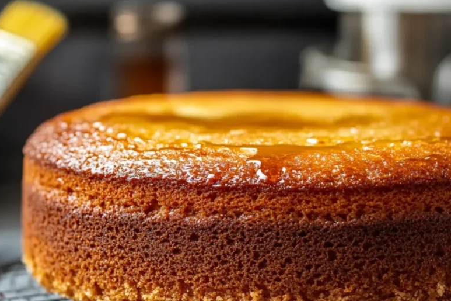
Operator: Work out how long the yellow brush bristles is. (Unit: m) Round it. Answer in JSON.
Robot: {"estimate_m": 0.04}
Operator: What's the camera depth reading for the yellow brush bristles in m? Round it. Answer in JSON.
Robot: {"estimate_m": 0.77}
